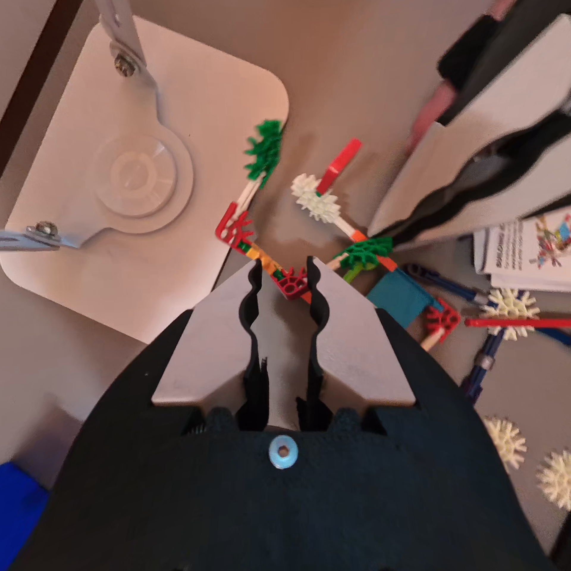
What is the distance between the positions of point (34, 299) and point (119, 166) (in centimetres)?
12.6

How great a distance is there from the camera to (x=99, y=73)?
0.185 metres

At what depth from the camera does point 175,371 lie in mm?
70

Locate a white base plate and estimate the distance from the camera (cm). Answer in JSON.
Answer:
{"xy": [123, 278], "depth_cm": 18.5}

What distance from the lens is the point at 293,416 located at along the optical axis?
18.2 cm

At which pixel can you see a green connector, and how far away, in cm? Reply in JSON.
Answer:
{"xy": [266, 151], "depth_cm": 14.3}

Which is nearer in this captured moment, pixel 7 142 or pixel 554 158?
pixel 554 158

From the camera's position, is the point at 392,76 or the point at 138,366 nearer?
the point at 138,366

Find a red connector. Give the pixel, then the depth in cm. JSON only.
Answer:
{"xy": [292, 282], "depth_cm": 15.8}

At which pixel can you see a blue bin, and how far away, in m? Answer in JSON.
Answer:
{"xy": [18, 509], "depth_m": 0.167}

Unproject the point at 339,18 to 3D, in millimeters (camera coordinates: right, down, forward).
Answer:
(42, -204, 183)

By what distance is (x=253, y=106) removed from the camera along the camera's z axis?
0.600 ft

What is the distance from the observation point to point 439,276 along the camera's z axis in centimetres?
17.3

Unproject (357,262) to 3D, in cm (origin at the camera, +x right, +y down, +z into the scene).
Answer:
(4.7, -1.5, 15.6)

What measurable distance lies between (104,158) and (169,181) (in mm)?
51

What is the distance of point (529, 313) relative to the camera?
0.170 metres

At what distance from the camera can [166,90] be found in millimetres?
185

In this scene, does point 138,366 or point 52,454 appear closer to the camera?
point 138,366

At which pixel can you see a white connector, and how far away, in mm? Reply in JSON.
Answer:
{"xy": [315, 200], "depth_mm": 162}

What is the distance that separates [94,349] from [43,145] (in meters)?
0.164

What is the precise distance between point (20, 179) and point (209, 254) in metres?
0.165

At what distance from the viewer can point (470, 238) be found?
0.586 feet
